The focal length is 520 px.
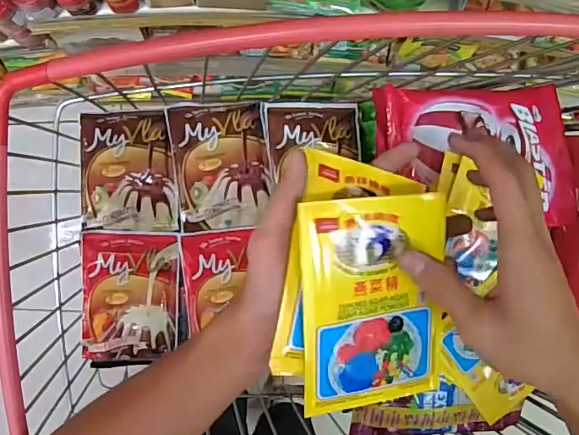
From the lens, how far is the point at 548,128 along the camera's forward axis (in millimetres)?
473

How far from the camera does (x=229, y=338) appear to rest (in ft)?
1.014

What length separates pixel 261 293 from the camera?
30.6cm

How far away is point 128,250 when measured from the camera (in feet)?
1.556

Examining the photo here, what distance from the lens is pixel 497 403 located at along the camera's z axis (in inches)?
18.16
